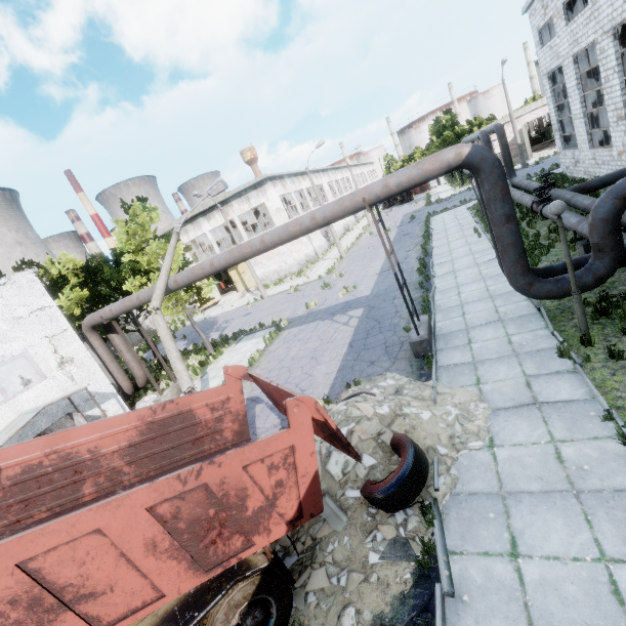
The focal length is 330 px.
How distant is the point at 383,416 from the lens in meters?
7.14

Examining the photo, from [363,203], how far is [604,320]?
677 centimetres

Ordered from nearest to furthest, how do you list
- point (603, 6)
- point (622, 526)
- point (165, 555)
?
1. point (165, 555)
2. point (622, 526)
3. point (603, 6)

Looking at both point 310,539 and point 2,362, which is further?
point 2,362

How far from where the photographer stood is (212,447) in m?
7.15

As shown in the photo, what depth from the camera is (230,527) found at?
4.31m

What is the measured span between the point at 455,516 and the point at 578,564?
1.61m

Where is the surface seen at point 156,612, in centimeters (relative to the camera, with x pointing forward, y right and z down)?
(456, -216, 410)

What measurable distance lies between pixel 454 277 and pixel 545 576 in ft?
40.8

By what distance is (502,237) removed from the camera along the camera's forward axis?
828cm

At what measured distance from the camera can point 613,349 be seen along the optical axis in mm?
6970

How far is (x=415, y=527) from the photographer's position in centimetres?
559

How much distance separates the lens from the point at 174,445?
22.1 ft

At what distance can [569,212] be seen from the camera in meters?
12.5

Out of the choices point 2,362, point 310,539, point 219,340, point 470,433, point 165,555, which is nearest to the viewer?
point 165,555

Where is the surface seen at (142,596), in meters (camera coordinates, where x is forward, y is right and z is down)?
(3.79, -1.94, 3.23)

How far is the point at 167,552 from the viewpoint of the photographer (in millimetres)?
3882

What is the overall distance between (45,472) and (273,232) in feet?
25.3

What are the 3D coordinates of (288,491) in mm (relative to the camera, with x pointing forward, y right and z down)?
(4757, -355, 2553)

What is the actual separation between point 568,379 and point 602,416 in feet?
4.26

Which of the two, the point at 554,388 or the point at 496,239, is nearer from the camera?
the point at 554,388

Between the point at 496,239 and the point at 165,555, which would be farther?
the point at 496,239

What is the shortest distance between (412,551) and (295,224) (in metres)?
8.14
